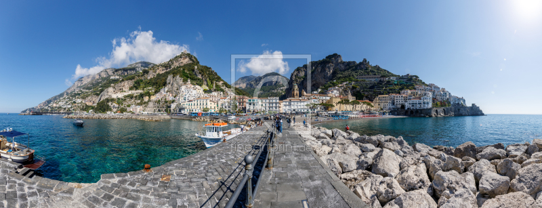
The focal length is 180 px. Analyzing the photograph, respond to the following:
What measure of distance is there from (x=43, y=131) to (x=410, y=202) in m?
49.6

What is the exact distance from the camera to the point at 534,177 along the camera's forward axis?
3.70 m

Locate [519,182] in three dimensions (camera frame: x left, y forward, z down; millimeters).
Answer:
(-5246, 3779, 1656)

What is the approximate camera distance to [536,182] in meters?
3.60

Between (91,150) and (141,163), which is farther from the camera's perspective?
(91,150)

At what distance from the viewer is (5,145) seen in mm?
11141

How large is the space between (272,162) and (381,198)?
9.20ft

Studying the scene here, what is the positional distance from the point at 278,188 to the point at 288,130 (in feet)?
34.5

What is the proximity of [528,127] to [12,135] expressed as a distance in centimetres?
7479

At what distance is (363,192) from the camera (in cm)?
390

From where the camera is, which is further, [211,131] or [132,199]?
[211,131]

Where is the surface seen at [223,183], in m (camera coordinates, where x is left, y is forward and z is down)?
(1.16, 4.36, 1.94)

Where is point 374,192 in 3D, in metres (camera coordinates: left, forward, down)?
(-2.25, 3.88, 1.92)

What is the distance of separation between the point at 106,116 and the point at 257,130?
87795mm

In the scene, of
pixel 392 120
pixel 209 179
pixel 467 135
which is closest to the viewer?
pixel 209 179

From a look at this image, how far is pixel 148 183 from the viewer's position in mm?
4062

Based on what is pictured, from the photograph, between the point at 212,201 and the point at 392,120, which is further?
the point at 392,120

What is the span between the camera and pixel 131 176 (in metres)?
4.26

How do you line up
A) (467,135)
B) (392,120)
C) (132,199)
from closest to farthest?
(132,199), (467,135), (392,120)

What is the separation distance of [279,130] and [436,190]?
31.4 ft

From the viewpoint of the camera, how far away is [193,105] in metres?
77.4

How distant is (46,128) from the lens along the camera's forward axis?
34.8 metres

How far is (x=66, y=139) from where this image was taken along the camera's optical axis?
22031 mm
